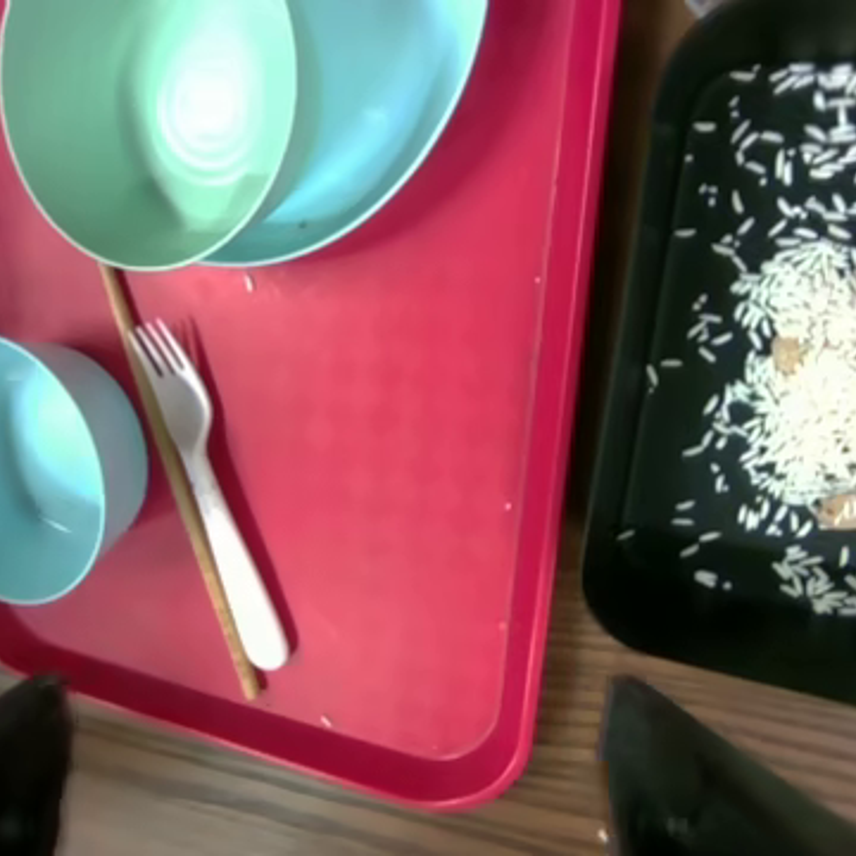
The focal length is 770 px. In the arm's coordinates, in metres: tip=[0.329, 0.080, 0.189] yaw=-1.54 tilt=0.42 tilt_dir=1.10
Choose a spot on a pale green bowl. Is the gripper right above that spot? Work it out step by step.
Pale green bowl: pixel (143, 82)
Going straight down, the gripper lands at: (540, 413)
Gap right in the image ≈ -0.159 m
Gap up in the image ≈ 0.118 m
Image right, in the arm's axes = (cos(yaw), sin(yaw)) = (cos(-1.54), sin(-1.54)) = (0.031, -1.000)
Image up, in the arm's axes = (-sin(yaw), cos(yaw)) = (1.000, 0.031)
Move = gap right * image right + gap up * image up = -0.159 * (0.031, -1.000) + 0.118 * (1.000, 0.031) = (0.113, 0.163) m
Goal = tip + move = (0.329, 0.080) + (0.113, 0.163) = (0.442, 0.243) m
Distance to move = sqrt(0.113^2 + 0.163^2) = 0.198 m
Lined up (within 0.02 m)? 0.198 >= 0.02, so no
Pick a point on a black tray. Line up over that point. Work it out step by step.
Black tray: pixel (747, 633)
Going straight down, the gripper lands at: (540, 413)
Gap right in the image ≈ 0.072 m
Gap up in the image ≈ -0.068 m
Image right, in the arm's axes = (cos(yaw), sin(yaw)) = (cos(-1.54), sin(-1.54)) = (0.031, -1.000)
Image up, in the arm's axes = (-sin(yaw), cos(yaw)) = (1.000, 0.031)
Move = gap right * image right + gap up * image up = 0.072 * (0.031, -1.000) + (-0.068) * (1.000, 0.031) = (-0.066, -0.074) m
Goal = tip + move = (0.329, 0.080) + (-0.066, -0.074) = (0.263, 0.006) m
Distance to move = sqrt((-0.066)^2 + (-0.074)^2) = 0.099 m
Lined up before the move (within 0.02 m)? 0.099 >= 0.02, so no
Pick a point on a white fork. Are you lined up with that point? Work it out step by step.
White fork: pixel (177, 381)
Going straight down, the gripper lands at: (540, 413)
Gap right in the image ≈ -0.150 m
Gap up in the image ≈ 0.000 m
Image right, in the arm's axes = (cos(yaw), sin(yaw)) = (cos(-1.54), sin(-1.54)) = (0.031, -1.000)
Image up, in the arm's axes = (-sin(yaw), cos(yaw)) = (1.000, 0.031)
Move = gap right * image right + gap up * image up = -0.150 * (0.031, -1.000) + 0.000 * (1.000, 0.031) = (-0.005, 0.150) m
Goal = tip + move = (0.329, 0.080) + (-0.005, 0.150) = (0.324, 0.230) m
Distance to move = sqrt((-0.005)^2 + 0.150^2) = 0.150 m
Lined up (within 0.02 m)? 0.150 >= 0.02, so no
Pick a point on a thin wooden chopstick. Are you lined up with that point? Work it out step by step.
Thin wooden chopstick: pixel (208, 571)
Going straight down, the gripper lands at: (540, 413)
Gap right in the image ≈ -0.139 m
Gap up in the image ≈ -0.085 m
Image right, in the arm's axes = (cos(yaw), sin(yaw)) = (cos(-1.54), sin(-1.54)) = (0.031, -1.000)
Image up, in the arm's axes = (-sin(yaw), cos(yaw)) = (1.000, 0.031)
Move = gap right * image right + gap up * image up = -0.139 * (0.031, -1.000) + (-0.085) * (1.000, 0.031) = (-0.089, 0.136) m
Goal = tip + move = (0.329, 0.080) + (-0.089, 0.136) = (0.240, 0.216) m
Distance to move = sqrt((-0.089)^2 + 0.136^2) = 0.163 m
Lined up (within 0.02 m)? 0.163 >= 0.02, so no
